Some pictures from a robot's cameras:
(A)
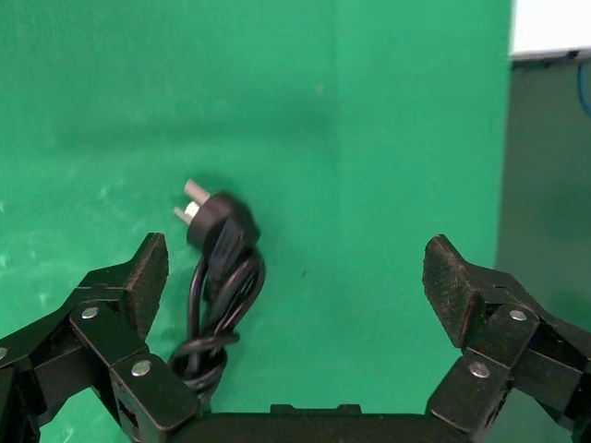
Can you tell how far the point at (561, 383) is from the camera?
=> 10.2cm
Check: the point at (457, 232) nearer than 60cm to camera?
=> Yes
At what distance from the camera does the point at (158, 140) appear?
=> 21.7cm
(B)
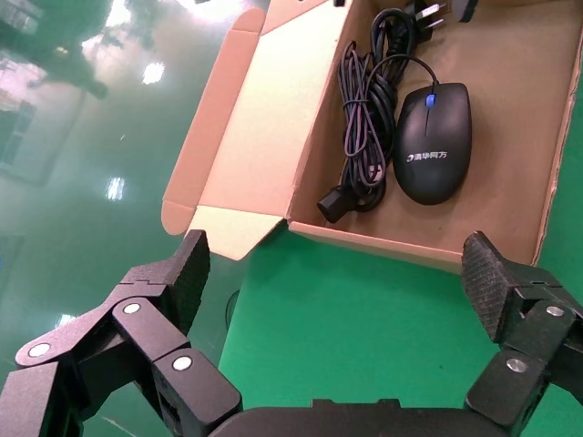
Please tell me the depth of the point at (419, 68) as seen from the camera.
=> 35.1cm
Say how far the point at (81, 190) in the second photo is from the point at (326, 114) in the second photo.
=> 46.6cm
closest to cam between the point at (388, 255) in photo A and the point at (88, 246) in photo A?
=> The point at (88, 246) in photo A
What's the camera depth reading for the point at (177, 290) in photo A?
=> 23.7cm
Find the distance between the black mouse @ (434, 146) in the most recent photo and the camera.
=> 29.2cm
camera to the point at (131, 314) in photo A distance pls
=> 11.7cm
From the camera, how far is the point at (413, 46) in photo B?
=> 35.1cm
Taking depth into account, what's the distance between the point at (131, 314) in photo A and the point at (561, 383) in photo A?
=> 11.6cm
